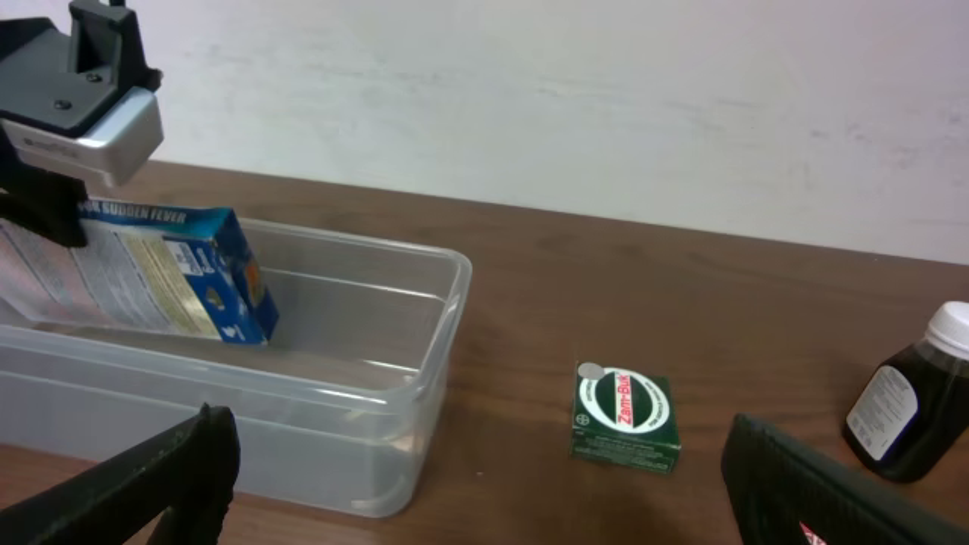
If the photo were flipped upside down, which of the bottle at pixel (906, 421) or the white cap at pixel (947, 333) would end up nearer the top edge?

The bottle.

If a gradient fades the image to black at its top edge, which of the bottle at pixel (906, 421) or the white cap at pixel (947, 333) would be dimmed more?

The white cap.

